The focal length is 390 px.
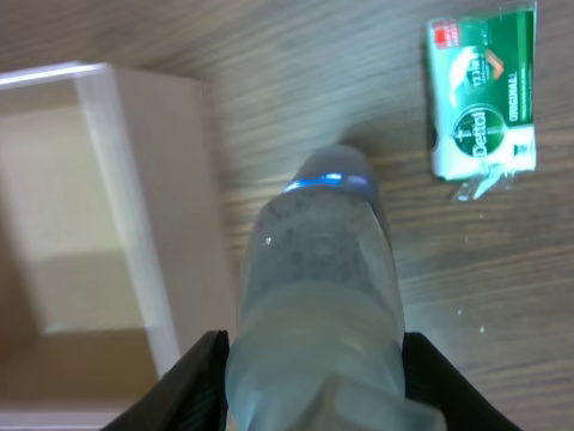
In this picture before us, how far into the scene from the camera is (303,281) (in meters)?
0.093

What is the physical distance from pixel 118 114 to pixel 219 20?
0.387ft

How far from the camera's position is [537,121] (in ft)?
0.755

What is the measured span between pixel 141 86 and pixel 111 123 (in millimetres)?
32

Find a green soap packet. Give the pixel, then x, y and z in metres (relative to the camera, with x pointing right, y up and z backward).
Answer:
(483,101), at (0.111, 0.064, -0.210)

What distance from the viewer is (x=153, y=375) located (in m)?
0.257

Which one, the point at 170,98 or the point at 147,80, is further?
the point at 170,98

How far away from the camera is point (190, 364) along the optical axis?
0.077 metres

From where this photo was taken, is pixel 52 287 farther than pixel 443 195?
Yes

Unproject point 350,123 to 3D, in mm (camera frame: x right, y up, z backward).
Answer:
(43, 61, -256)

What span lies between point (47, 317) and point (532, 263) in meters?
0.391

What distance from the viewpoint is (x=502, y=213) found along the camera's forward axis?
0.815 ft

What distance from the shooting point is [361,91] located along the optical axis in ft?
0.819

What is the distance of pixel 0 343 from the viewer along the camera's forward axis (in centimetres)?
30.8

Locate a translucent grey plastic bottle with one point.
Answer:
(316, 263)

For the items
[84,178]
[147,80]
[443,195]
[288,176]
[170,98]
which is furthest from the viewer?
[84,178]

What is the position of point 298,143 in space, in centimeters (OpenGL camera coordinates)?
(0.8, 5.0, -26.7)

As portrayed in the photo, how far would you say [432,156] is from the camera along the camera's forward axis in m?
0.239

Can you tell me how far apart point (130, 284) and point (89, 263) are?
0.128ft
